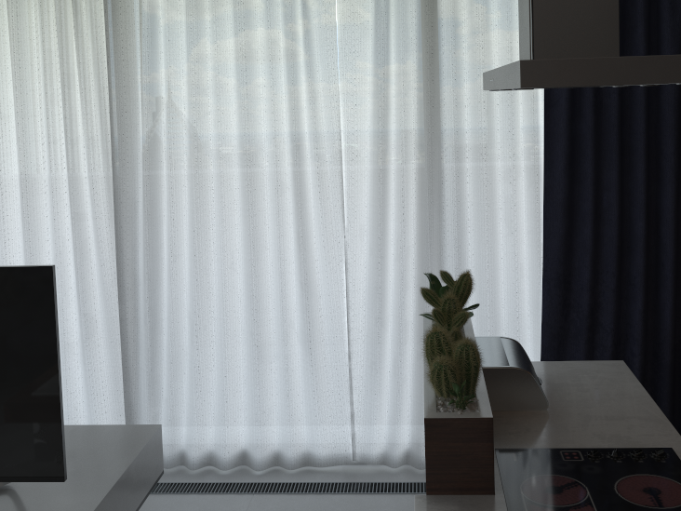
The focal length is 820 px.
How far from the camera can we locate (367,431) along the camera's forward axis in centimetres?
407

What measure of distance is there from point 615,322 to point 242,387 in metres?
1.79

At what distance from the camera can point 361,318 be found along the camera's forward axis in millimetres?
3996

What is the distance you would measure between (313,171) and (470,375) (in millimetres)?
1802

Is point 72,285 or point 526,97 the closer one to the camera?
point 526,97

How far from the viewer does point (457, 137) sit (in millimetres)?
3752

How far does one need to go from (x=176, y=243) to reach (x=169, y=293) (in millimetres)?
243

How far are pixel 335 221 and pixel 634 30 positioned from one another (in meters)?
1.62

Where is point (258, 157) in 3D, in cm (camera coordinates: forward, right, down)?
(388, -39, -46)

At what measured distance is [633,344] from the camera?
3.80 meters

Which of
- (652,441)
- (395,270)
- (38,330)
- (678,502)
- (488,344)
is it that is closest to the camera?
(678,502)

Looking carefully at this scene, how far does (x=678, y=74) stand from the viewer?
1677 millimetres

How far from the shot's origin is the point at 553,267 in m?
3.77

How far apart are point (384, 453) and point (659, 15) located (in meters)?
2.42

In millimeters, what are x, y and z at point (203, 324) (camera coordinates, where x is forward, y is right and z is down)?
(4033, -654, 323)

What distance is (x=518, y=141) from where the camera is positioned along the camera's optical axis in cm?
375

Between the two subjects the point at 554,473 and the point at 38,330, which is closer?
the point at 554,473

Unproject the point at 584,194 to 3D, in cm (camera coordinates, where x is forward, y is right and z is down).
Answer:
(370, 111, -28)

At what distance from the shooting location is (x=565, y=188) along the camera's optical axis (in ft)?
12.1

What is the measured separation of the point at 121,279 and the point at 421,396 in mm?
1540

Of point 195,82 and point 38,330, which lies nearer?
point 38,330

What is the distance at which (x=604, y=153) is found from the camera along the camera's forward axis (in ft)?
12.0

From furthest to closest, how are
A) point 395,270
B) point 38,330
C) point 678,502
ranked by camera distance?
point 395,270, point 38,330, point 678,502
